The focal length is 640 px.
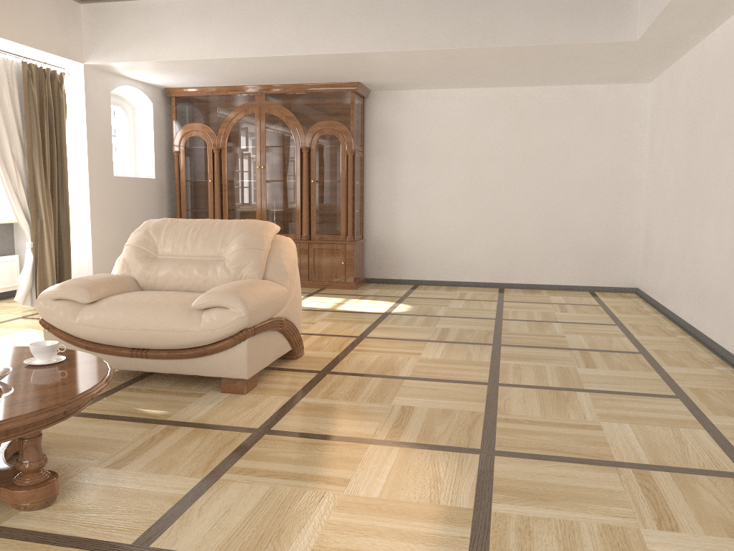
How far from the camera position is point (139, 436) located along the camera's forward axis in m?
2.79

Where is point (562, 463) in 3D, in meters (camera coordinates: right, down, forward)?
(0.78, 0.75, 2.54)

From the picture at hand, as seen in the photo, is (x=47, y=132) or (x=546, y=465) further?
(x=47, y=132)

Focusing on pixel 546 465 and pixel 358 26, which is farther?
pixel 358 26

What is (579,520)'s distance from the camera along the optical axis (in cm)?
209

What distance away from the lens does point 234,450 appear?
2.64 m

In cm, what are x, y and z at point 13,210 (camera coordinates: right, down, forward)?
(-312, -57, 562)

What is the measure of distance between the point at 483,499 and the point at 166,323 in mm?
1963

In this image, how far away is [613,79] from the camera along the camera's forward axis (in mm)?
6732

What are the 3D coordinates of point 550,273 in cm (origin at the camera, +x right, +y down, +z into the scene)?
(212, -2, 735)

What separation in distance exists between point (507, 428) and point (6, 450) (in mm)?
2080

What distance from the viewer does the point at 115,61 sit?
605 centimetres

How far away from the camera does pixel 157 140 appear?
293 inches

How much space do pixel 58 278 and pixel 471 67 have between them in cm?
446

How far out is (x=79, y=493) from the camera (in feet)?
7.38

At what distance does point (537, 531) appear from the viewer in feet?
6.62

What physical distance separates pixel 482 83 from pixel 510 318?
285cm

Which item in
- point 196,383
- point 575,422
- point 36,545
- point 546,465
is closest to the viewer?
point 36,545

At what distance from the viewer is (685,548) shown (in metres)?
1.93

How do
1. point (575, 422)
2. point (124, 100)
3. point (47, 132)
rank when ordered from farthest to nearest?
point (124, 100)
point (47, 132)
point (575, 422)

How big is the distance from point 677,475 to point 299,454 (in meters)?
1.48

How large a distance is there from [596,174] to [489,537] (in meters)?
5.91

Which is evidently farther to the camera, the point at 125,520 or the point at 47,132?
the point at 47,132
